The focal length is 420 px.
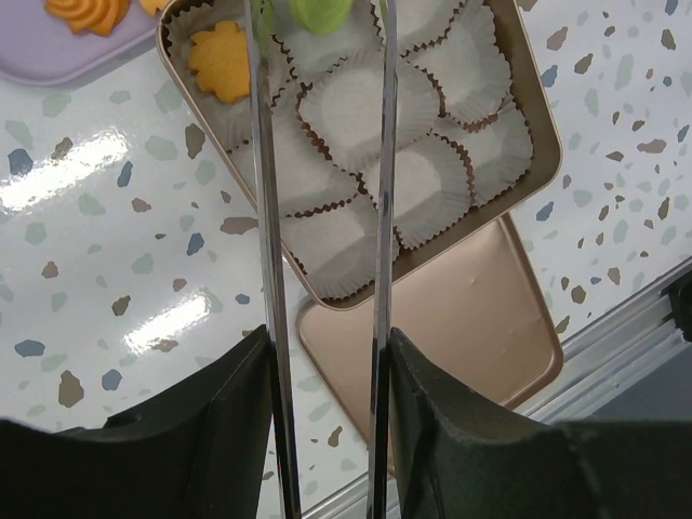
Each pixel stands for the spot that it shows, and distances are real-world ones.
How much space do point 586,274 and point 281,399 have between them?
33.4 cm

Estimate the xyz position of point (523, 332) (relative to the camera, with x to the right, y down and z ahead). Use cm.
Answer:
(14.8, 6.0, 36.4)

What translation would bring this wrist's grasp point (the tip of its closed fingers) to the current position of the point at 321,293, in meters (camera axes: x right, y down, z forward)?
(-0.012, -0.005, 0.127)

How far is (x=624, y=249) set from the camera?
0.377 meters

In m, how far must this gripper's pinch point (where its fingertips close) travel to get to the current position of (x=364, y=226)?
0.157

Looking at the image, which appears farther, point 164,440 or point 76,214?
point 76,214

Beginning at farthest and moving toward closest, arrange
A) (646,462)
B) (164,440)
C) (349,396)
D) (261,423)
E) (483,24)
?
(349,396), (483,24), (261,423), (164,440), (646,462)

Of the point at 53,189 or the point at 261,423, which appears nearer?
the point at 261,423

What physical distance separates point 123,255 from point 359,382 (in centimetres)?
19.2

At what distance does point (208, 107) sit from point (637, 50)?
0.331 metres

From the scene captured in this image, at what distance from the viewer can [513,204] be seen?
0.267 m

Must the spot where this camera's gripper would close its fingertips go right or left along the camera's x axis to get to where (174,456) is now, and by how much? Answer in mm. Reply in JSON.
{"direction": "left", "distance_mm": 16}

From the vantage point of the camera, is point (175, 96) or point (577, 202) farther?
point (577, 202)

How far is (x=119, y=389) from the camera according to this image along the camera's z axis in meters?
0.285

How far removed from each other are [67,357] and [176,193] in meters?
0.129

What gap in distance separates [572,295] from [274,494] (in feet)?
1.006

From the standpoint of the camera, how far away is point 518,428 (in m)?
0.066

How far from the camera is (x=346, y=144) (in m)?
0.281

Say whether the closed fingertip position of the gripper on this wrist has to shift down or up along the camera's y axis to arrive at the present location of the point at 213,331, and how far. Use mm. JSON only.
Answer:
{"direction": "down", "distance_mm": 23}

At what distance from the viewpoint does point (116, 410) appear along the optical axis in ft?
0.942

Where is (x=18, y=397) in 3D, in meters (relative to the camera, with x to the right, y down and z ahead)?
(-0.215, 0.086, 0.268)

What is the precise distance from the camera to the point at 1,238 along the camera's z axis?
24.4 cm

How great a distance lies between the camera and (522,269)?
347 mm

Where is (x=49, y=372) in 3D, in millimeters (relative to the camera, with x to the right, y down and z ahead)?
(-197, 71, 270)

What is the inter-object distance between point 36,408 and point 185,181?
179 millimetres

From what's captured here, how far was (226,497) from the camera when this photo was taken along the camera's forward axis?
82mm

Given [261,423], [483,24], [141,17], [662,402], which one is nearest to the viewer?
[261,423]
